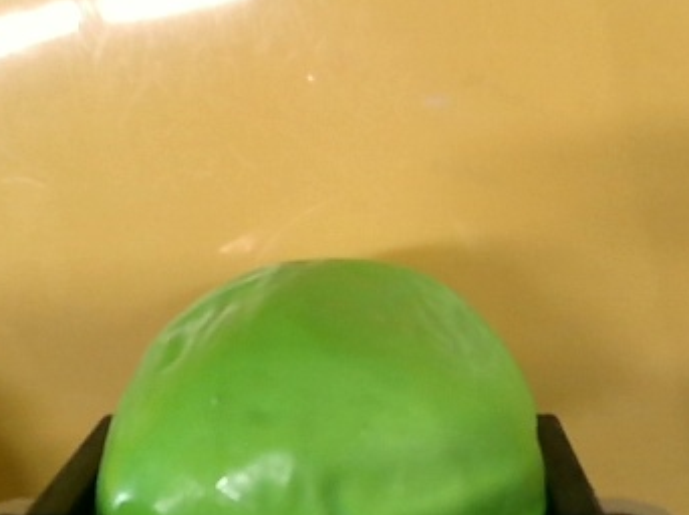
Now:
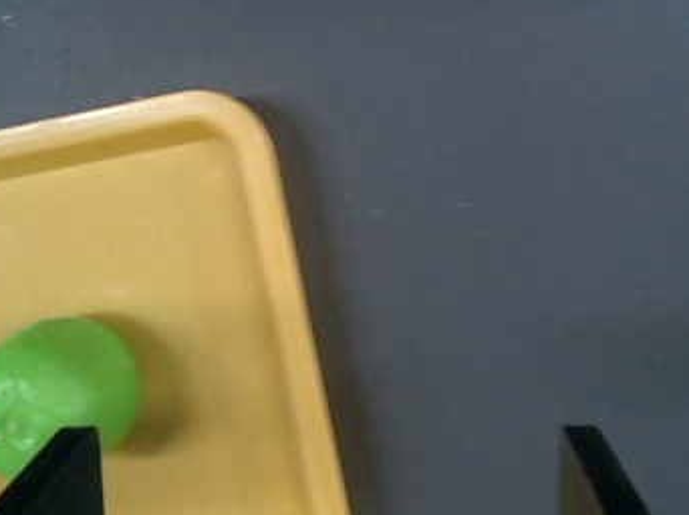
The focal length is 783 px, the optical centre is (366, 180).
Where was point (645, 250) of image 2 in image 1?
out of view
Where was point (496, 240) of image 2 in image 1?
out of view
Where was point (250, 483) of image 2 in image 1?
out of view
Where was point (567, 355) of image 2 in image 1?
out of view
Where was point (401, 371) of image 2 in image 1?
out of view
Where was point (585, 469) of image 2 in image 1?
on the gripper
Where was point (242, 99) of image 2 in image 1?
out of view
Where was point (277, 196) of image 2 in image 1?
out of view
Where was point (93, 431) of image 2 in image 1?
on the gripper
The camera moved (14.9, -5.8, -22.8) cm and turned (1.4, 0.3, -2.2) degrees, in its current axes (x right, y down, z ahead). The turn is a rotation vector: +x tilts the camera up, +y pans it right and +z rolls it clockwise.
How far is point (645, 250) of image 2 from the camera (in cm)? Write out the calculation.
In image 1: out of view, so can't triangulate
Depth ≈ 38.2 cm
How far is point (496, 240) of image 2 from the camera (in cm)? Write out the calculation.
In image 1: out of view, so can't triangulate
Depth ≈ 38.8 cm
